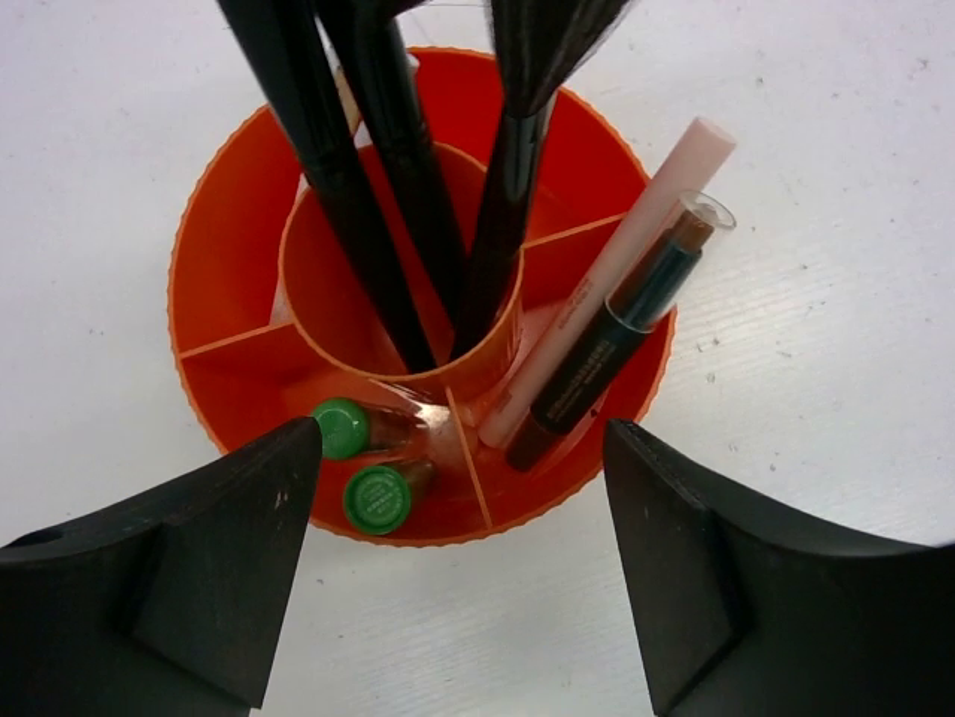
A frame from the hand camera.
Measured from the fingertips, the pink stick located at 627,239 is 2.7 in away.
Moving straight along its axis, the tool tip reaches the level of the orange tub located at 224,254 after 2.7 in.
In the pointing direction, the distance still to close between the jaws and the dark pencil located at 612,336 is 1.0 in.
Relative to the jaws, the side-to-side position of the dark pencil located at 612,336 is 1.6 in right.
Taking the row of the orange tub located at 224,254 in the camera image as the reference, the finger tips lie below it.
